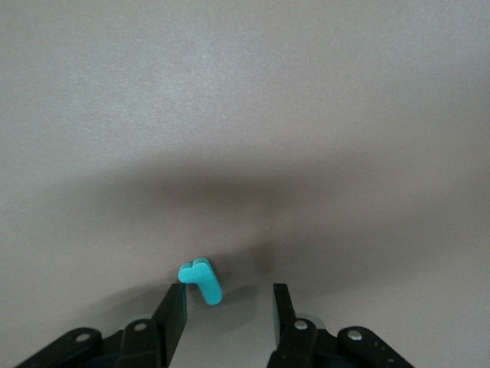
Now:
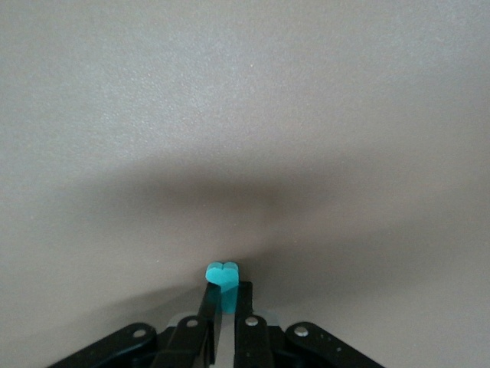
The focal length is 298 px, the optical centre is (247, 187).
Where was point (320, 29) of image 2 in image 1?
[290, 19]
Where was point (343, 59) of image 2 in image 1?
[313, 49]
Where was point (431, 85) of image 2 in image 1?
[399, 76]
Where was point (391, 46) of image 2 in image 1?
[360, 37]
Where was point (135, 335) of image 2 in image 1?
on the gripper
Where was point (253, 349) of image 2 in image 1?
on the gripper
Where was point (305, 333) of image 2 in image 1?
on the gripper
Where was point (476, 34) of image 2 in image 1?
[442, 27]
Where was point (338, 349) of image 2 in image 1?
on the gripper
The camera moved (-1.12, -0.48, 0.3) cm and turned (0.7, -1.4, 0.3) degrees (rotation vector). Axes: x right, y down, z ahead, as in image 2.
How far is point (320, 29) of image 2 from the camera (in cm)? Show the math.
Same point in image 1: (290, 19)
Lens distortion: small
Corrected for the turn = (290, 19) rotated by (-0.7, 1.4, -0.3) degrees = (296, 23)
Shift in x = 296 - 320 = -24 px
Pixels from centre = 296 - 247 = 49 px
Depth = (focal length × move right - pixels from centre × move ahead) / shift = (298 × (-1.12) - 49 × 0.3) / (-24) = (-333.76 - 14.7) / (-24) = -348.46 / (-24) = 14.5 cm
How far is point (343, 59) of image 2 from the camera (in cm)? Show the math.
Same point in image 1: (313, 49)
Lens distortion: small
Corrected for the turn = (313, 49) rotated by (-0.7, 1.4, -0.3) degrees = (320, 52)
Shift in x = 320 - 343 = -23 px
Pixels from centre = 320 - 247 = 73 px
Depth = (focal length × move right - pixels from centre × move ahead) / shift = (298 × (-1.12) - 73 × 0.3) / (-23) = (-333.76 - 21.9) / (-23) = -355.66 / (-23) = 15.5 cm
